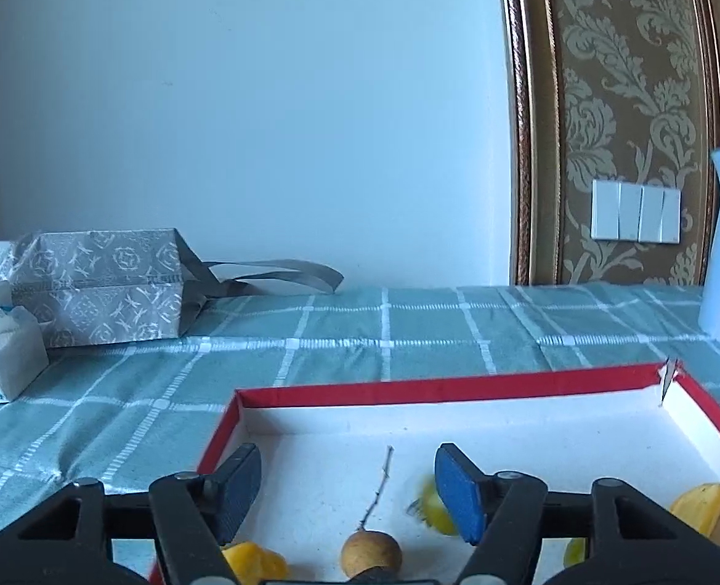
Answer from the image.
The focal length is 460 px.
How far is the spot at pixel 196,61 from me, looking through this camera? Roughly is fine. 65 cm.
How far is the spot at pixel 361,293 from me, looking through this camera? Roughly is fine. 59 cm.
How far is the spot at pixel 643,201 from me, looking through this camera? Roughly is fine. 62 cm.
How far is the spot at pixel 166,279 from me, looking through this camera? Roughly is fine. 46 cm.
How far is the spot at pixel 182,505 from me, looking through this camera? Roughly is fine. 8 cm.
